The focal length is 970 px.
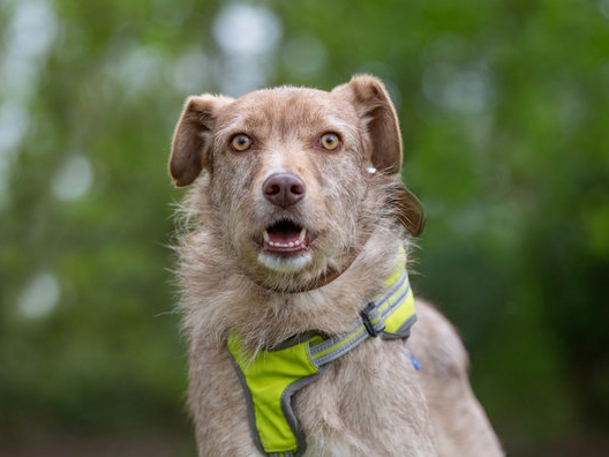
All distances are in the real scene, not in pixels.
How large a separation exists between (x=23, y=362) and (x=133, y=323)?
286 cm

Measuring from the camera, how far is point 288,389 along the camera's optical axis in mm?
4308

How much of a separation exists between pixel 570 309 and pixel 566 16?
4.81 metres

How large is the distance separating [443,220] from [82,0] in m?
5.58

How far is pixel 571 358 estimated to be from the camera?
14303 mm

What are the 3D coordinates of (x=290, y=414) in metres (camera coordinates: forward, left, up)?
(4.25, 0.06, -0.82)

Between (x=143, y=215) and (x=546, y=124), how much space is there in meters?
6.50

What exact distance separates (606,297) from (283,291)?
402 inches

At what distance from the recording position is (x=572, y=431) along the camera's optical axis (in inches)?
571

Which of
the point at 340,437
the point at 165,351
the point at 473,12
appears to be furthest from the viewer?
the point at 165,351

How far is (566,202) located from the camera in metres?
12.6

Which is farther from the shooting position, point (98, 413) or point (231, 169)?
point (98, 413)

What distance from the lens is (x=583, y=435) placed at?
1445 cm

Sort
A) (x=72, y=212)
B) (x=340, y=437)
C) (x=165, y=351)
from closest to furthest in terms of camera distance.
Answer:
(x=340, y=437), (x=72, y=212), (x=165, y=351)

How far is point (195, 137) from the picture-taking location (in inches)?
196

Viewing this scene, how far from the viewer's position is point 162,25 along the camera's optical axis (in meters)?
13.2

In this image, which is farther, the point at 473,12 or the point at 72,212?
the point at 72,212

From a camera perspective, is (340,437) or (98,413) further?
(98,413)

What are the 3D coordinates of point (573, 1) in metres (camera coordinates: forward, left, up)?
(10.96, -3.05, 2.57)

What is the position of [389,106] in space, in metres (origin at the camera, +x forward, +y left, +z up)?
(4.74, -0.42, 0.60)

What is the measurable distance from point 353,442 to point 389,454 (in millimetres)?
168

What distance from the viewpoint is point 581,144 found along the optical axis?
37.1 feet

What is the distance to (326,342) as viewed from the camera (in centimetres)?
440
